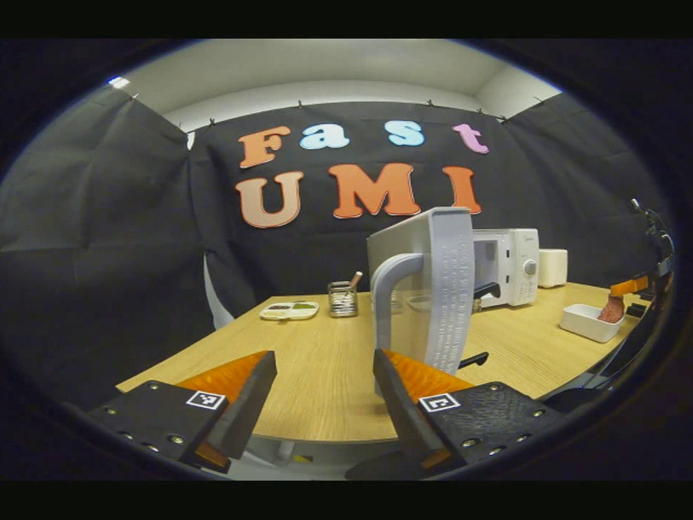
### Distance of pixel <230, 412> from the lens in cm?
6.1 centimetres.

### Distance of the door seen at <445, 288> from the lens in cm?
14.2 centimetres.

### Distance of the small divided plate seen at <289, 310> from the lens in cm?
64.5 centimetres.

